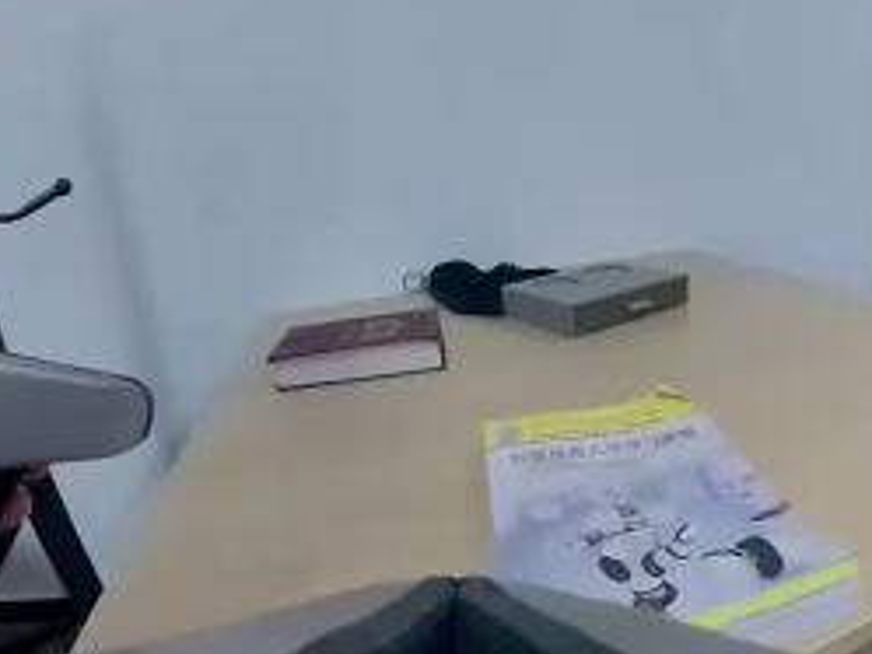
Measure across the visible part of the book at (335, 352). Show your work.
Real size ≈ 22.3 cm
Endpoints: (267, 362), (444, 336)
Size in pixels = √((444 − 267)² + (362 − 336)²) = 179 px
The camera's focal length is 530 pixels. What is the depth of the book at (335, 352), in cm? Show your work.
Distance from the camera = focal length × real size ÷ size in pixels = 530 × 22.3 ÷ 179 = 66.0 cm
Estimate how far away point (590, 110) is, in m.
1.114
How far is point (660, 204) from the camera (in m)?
1.204
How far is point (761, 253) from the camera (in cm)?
129.9
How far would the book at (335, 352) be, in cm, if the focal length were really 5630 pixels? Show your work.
Distance from the camera = focal length × real size ÷ size in pixels = 5630 × 22.3 ÷ 179 = 701.4 cm
